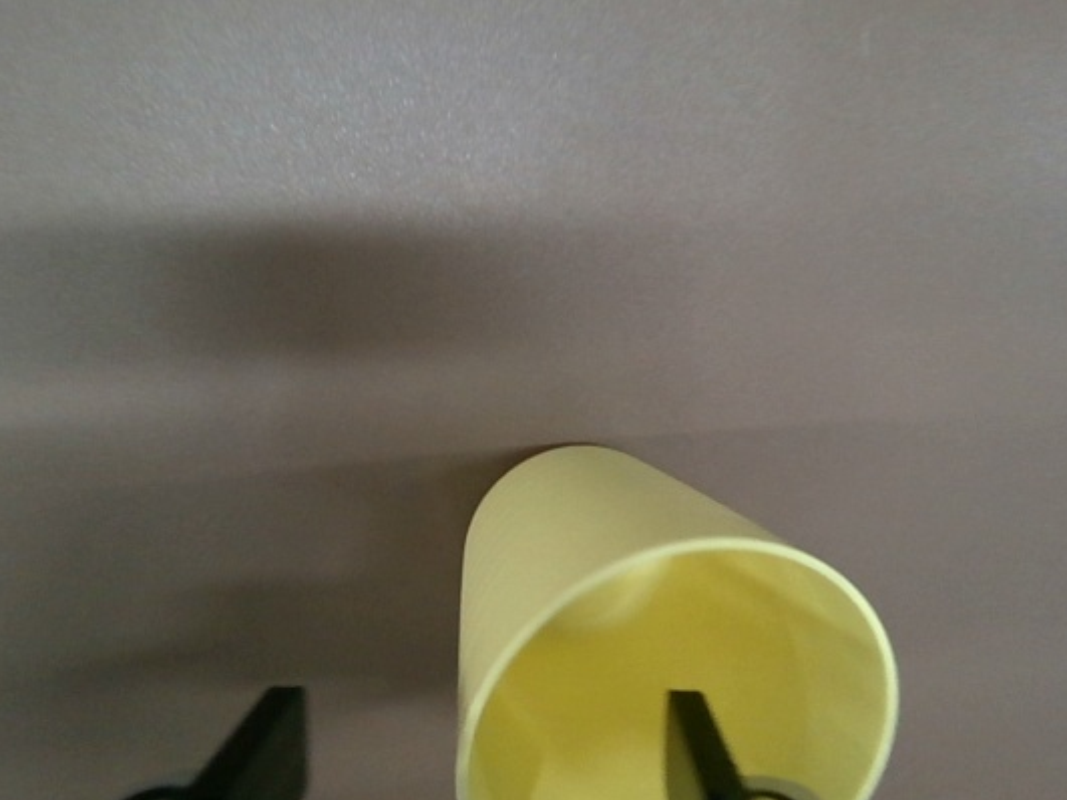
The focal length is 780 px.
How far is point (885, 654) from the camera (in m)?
0.14
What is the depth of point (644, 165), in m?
0.18
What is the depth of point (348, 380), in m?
0.19
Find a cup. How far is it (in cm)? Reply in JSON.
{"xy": [571, 595], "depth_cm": 12.0}
